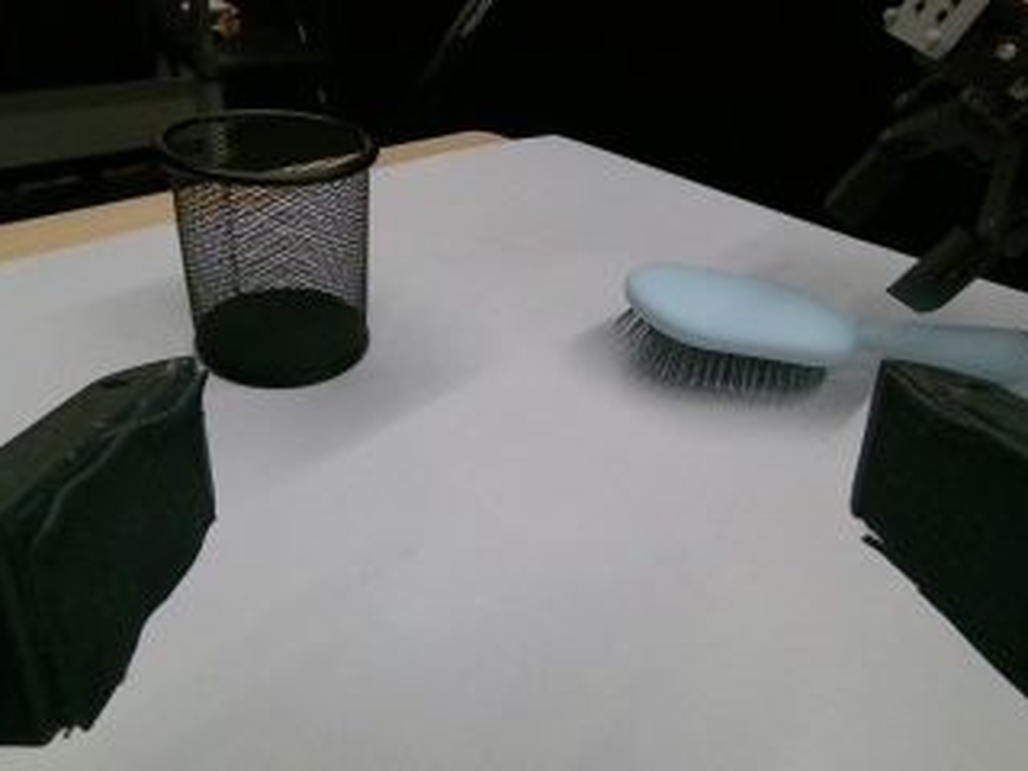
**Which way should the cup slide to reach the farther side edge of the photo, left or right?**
right

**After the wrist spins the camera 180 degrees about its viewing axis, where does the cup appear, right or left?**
right

